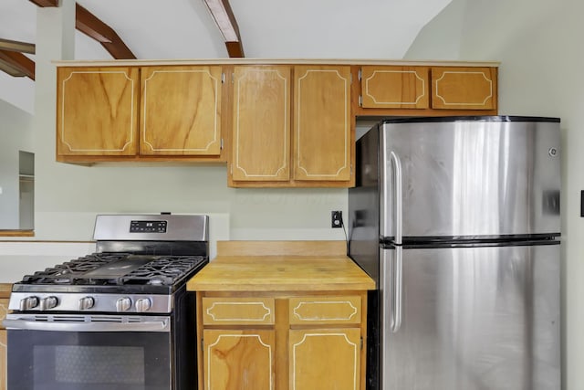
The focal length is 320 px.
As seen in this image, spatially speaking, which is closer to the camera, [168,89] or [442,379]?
[442,379]

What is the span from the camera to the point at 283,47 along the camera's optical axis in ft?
10.7

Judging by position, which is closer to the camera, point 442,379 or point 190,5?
point 442,379

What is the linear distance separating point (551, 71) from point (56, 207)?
297 cm

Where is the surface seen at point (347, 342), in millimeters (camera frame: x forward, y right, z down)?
(1529, 261, 699)

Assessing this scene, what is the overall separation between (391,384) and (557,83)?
156 cm

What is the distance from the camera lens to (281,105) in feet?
6.02

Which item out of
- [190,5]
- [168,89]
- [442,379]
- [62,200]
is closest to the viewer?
[442,379]

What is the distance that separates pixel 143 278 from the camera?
1.54m

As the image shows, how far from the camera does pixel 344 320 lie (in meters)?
1.54

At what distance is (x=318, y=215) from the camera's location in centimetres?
221

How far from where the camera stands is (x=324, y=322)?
1.54 metres

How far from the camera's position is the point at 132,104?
6.03ft

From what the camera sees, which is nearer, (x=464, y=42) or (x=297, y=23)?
(x=464, y=42)

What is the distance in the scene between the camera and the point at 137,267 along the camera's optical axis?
1.80 m

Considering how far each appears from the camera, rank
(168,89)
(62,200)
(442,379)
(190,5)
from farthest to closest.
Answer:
(190,5)
(62,200)
(168,89)
(442,379)

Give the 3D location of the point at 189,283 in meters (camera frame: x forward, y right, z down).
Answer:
(1.52, -0.48, 0.42)

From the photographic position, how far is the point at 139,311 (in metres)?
1.46

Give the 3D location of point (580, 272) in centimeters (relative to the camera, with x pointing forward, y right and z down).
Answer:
(138, 123, 33)

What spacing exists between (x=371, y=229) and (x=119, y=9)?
2684mm

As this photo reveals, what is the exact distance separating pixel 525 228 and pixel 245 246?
155 cm

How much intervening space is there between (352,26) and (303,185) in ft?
5.87

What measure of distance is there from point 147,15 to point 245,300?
257cm
